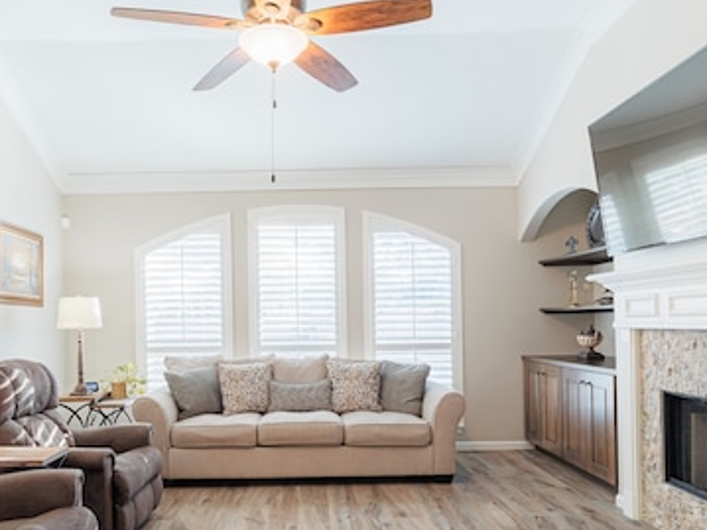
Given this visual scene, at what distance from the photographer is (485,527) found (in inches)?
143

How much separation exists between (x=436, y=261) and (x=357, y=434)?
2.14 meters

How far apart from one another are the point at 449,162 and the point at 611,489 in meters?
3.22

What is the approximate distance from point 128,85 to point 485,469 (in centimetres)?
433

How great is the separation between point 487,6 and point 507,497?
3.38 metres

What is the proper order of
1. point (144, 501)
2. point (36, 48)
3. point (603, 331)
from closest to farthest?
point (144, 501), point (36, 48), point (603, 331)

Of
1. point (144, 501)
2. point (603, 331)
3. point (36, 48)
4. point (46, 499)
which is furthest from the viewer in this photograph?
point (603, 331)

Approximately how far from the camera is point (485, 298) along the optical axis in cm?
600

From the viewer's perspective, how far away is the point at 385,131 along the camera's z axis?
5.47m

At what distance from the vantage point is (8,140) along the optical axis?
460cm

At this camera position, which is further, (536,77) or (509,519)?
(536,77)

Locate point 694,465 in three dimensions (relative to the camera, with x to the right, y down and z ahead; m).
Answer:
(1.94, 1.17, 3.50)

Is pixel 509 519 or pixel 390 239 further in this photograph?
pixel 390 239

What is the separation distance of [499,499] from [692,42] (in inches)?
119

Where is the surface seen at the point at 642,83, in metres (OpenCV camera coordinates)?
(1.72, -1.07, 3.89)

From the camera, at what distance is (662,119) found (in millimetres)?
3295

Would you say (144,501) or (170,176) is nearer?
(144,501)

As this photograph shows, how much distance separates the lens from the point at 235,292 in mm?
5799

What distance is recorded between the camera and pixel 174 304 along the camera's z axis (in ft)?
18.8

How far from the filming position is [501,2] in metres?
4.16

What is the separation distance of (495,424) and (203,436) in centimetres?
292

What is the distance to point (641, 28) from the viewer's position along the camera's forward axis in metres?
3.94

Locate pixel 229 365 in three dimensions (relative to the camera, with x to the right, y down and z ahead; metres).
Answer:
(-1.15, 0.93, 5.23)
